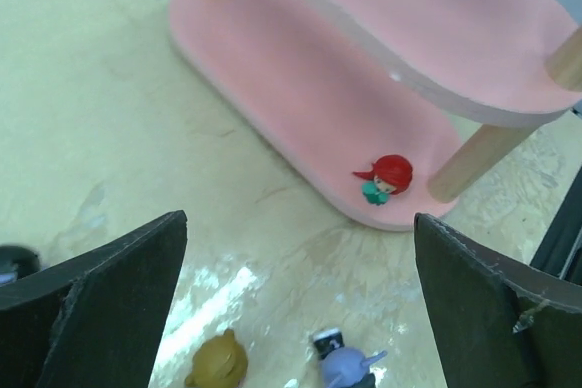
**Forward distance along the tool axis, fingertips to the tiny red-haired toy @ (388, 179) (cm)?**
Approx. 11.9 centimetres.

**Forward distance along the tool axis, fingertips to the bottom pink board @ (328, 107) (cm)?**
Approx. 22.9 centimetres.

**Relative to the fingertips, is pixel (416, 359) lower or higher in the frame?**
In the frame, pixel (416, 359) appears lower than the fingertips.

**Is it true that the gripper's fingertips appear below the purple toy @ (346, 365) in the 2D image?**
No.

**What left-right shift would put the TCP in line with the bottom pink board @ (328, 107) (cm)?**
1.8 centimetres to the right or so.

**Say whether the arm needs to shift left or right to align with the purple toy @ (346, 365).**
Right.

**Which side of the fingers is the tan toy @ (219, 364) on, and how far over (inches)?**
2.2 inches to the left, roughly.

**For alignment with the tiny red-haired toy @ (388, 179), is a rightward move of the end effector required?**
yes

